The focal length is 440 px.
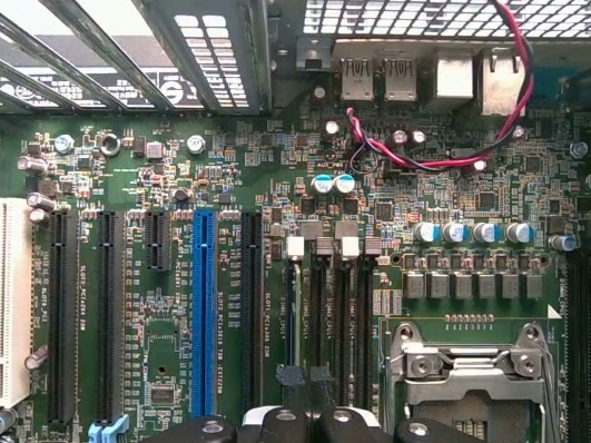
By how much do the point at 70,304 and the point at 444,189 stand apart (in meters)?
0.171

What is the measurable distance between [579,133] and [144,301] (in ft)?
0.688

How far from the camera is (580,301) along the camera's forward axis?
0.197 meters

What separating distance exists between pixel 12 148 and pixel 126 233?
6.4 cm

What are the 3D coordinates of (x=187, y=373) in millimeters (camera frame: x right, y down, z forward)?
(-48, 67, 193)

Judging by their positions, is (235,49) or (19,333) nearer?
(235,49)

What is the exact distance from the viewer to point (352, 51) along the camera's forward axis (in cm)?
16.9

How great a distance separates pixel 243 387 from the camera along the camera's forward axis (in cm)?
18.9

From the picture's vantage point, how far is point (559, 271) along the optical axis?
198 mm

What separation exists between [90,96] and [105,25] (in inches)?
3.05

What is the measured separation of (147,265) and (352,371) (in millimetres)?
100

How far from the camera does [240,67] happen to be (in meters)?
0.133

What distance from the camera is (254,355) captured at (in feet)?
0.619

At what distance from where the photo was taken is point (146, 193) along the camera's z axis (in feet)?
0.630

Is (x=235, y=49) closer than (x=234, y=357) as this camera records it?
Yes

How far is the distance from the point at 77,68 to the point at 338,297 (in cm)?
13.3

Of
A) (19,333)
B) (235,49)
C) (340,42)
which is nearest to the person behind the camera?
(235,49)

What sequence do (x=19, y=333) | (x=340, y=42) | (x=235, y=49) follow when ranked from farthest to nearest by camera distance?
(x=19, y=333) > (x=340, y=42) > (x=235, y=49)

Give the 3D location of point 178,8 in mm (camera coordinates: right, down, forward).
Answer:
(-26, -47, 94)

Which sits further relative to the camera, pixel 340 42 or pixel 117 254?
pixel 117 254

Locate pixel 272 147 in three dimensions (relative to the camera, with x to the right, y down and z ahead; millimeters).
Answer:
(-10, -33, 194)

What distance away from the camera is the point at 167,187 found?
0.632ft

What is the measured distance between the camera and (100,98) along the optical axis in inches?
6.80
